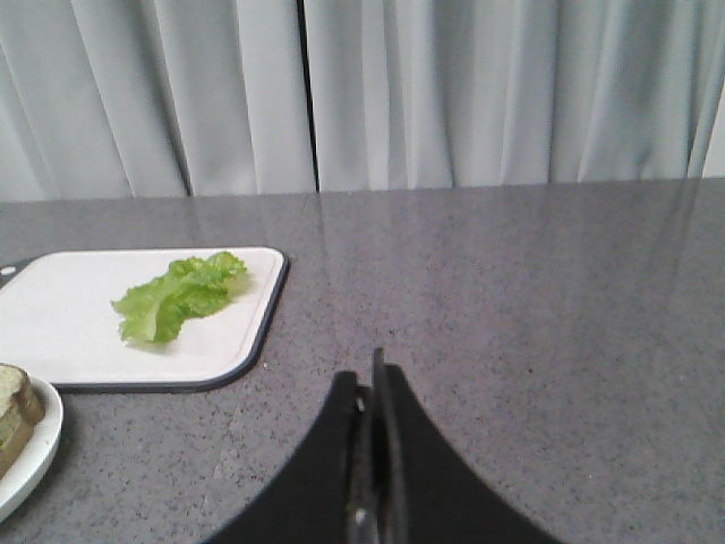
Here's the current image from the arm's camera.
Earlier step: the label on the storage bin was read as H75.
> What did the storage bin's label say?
It said H75.
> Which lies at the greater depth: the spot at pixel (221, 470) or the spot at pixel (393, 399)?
spot at pixel (221, 470)
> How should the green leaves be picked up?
Pinch them gently so they don't tear or get crushed.
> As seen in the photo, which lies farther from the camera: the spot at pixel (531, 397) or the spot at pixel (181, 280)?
spot at pixel (181, 280)
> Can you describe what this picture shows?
A dark gripper reaches over a speckled grey surface with a white board holding green leaves, a plate of browned food partly in view at the left, and pale curtains behind.
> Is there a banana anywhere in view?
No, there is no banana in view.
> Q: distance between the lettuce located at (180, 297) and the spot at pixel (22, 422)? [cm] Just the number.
17.6
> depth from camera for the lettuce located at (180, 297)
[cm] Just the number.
55.3
